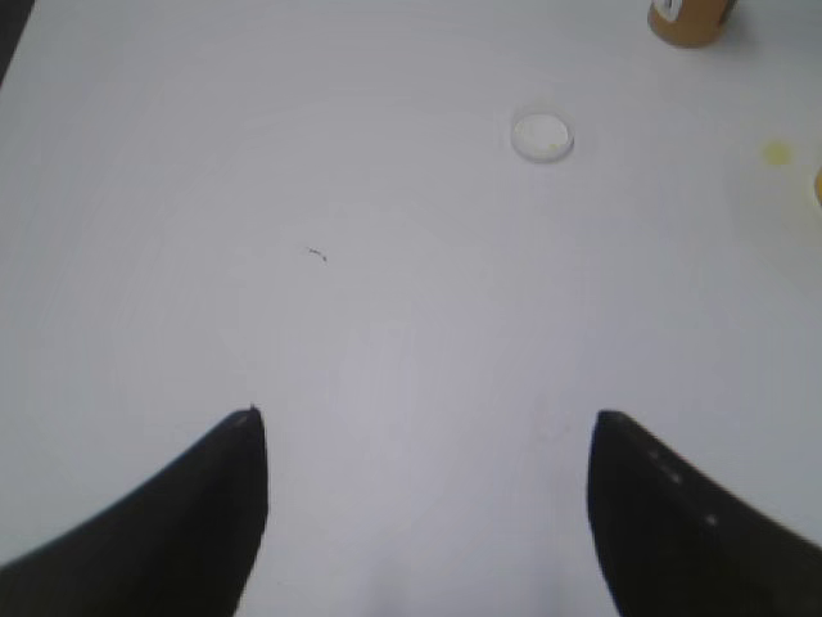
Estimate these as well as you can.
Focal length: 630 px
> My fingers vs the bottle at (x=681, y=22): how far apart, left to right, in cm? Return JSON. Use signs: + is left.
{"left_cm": -17.4}
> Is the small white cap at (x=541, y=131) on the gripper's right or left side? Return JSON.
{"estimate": "right"}
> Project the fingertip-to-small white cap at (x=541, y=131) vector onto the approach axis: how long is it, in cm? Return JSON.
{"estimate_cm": 31.4}
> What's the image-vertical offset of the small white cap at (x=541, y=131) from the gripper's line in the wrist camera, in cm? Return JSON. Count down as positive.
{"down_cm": -2.6}
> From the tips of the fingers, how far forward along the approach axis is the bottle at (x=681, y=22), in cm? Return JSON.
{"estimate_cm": 36.3}
